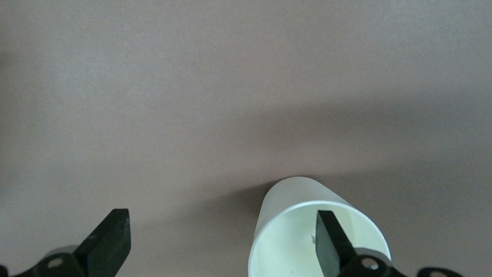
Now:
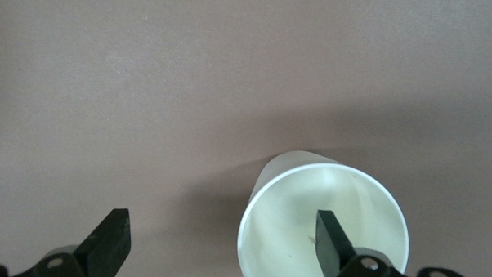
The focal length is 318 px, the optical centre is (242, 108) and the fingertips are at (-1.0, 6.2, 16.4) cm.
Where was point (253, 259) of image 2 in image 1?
[260, 276]
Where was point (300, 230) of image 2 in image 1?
[299, 241]
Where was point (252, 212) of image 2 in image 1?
[260, 233]
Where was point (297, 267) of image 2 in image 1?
out of view
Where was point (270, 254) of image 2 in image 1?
[274, 271]
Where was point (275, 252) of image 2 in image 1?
[278, 268]
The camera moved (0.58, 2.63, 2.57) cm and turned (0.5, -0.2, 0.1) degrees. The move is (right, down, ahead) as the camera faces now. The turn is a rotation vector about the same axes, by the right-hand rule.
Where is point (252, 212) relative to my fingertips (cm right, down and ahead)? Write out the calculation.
In image 1: (260, 233)
Lens distortion: small
With the camera's turn undone = (260, 233) rotated by (-0.5, 0.2, -0.1) degrees = (261, 236)
Disparity in y = 236 - 212 = 24 px
Pixels from centre = 236 - 108 = 128 px
Depth = (focal length · move down - pixels from centre · move ahead) / disparity = (318 · 2.63 - 128 · 2.57) / 24 = (836.34 - 328.96) / 24 = 507.38 / 24 = 21.1 cm
Right of the camera = (x - centre x) · depth / focal length = (252 - 242) · 21.1 / 318 = 0.7 cm
Down from the camera = (y - centre y) · depth / focal length = (212 - 108) · 21.1 / 318 = 6.9 cm
Offset = (right, down, depth) - fingertips = (0.7, 6.9, 21.1) - (-1.0, 6.2, 16.4) = (1.7, 0.7, 4.7) cm
Between the fingers? no
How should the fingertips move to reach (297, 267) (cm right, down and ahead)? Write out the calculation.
In image 1: out of view, so can't triangulate
Depth by eye ≈ 18.6 cm
Right of the camera = (x - centre x) · depth / focal length = (297 - 242) · 18.6 / 318 = 3.2 cm
Down from the camera = (y - centre y) · depth / focal length = (267 - 108) · 18.6 / 318 = 9.3 cm
Offset = (right, down, depth) - fingertips = (3.2, 9.3, 18.6) - (-1.0, 6.2, 16.4) = (4.2, 3.1, 2.2) cm
Between the fingers? no
